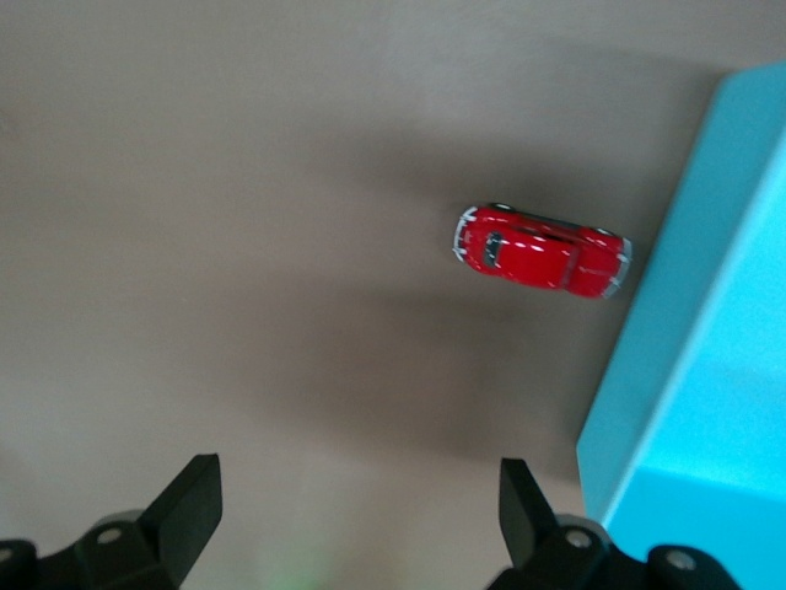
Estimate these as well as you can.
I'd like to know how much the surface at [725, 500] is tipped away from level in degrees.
87°
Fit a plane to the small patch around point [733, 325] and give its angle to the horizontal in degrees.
1°
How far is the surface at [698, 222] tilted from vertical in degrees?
5°
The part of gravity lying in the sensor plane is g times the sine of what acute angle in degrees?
26°
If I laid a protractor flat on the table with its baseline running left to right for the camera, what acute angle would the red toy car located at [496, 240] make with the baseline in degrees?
10°
